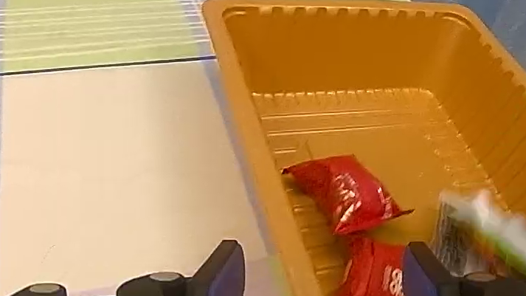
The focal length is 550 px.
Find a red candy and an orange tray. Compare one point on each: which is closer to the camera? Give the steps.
Red candy: pixel (354, 203), depth: about 29.2 cm
Orange tray: pixel (412, 89), depth: about 43.3 cm
Comparison: 29.2 < 43.3
Closer to the camera: red candy
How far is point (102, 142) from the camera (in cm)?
31.8
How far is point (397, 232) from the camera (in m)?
0.325
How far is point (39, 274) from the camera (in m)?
0.245
